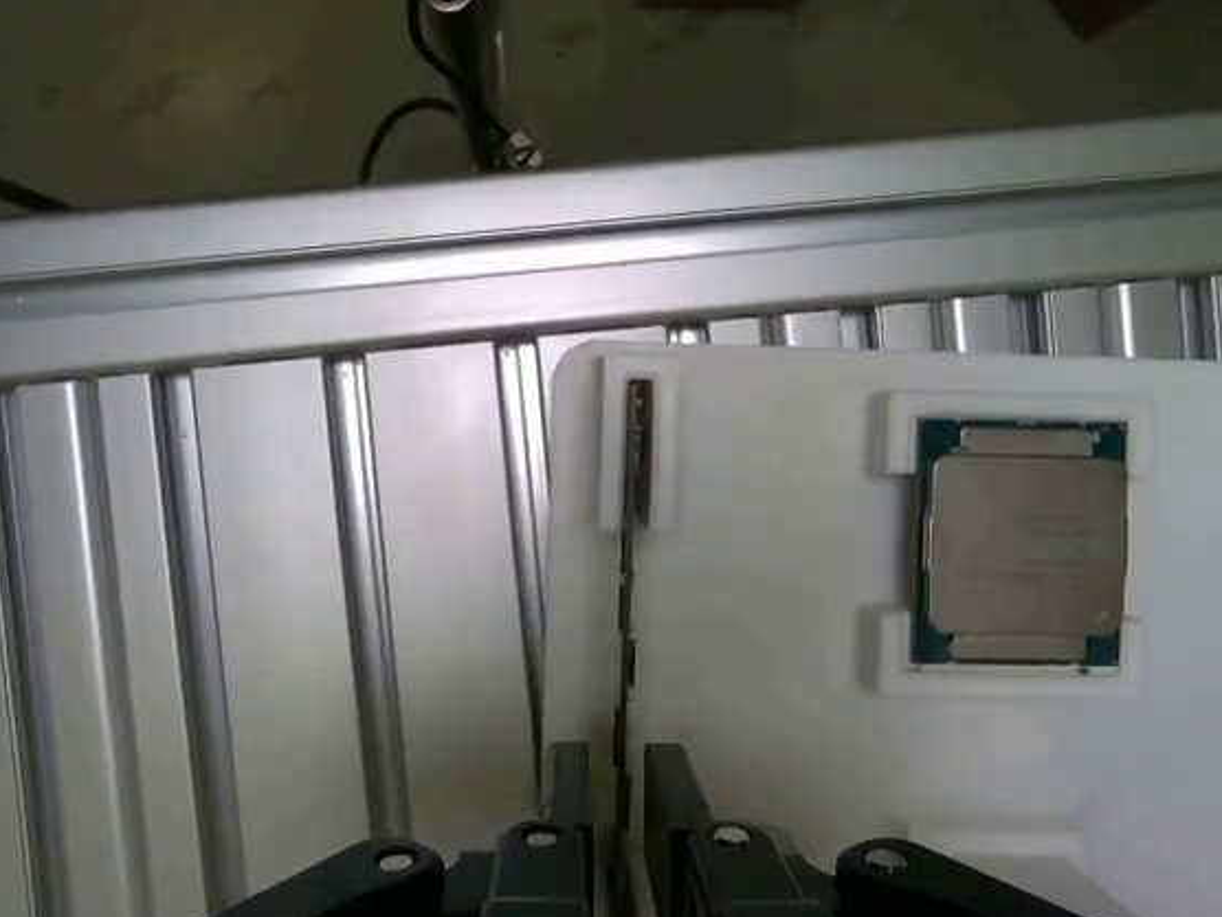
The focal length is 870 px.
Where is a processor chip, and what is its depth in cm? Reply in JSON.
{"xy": [1018, 542], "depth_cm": 18.0}
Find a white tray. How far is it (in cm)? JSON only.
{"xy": [776, 658], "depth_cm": 19.2}
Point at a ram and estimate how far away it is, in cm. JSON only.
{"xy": [623, 612], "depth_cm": 19.1}
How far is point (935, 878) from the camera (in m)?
0.097
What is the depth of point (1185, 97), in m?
1.074
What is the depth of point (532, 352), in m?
0.200
